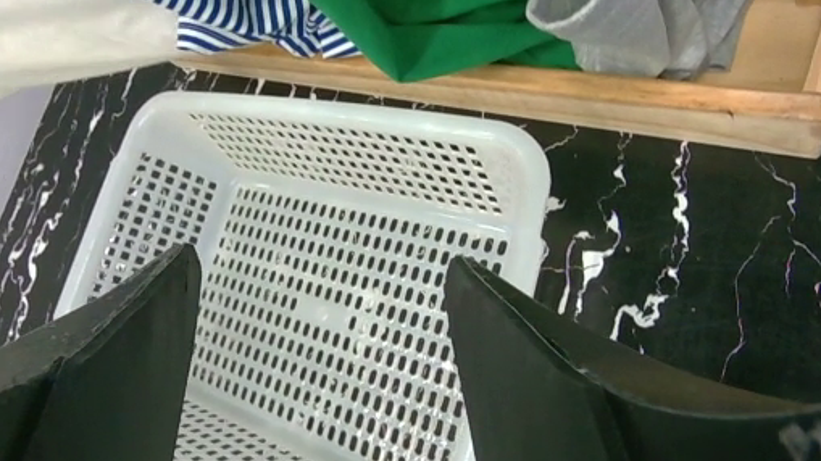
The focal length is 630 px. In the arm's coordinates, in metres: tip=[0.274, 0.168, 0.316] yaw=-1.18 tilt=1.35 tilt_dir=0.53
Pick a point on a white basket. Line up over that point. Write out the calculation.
White basket: at (325, 213)
Going straight down, the gripper lands at: (579, 395)
Error right in the image ≈ -0.173 m
Error up in the image ≈ 0.153 m
Image right, in the arm's axes = (cos(yaw), sin(yaw)) = (cos(-1.18), sin(-1.18)) = (0.381, -0.925)
Image up, in the arm's axes = (-sin(yaw), cos(yaw)) = (0.925, 0.381)
Move = error right · image right + error up · image up = -0.173 · (0.381, -0.925) + 0.153 · (0.925, 0.381) = (0.076, 0.218) m
New position = tip + move = (0.274, 0.168) + (0.076, 0.218) = (0.350, 0.386) m
Distance to move = √(0.076² + 0.218²) = 0.231 m
Already lined up (within 0.02 m)? 0.231 ≥ 0.02, so no
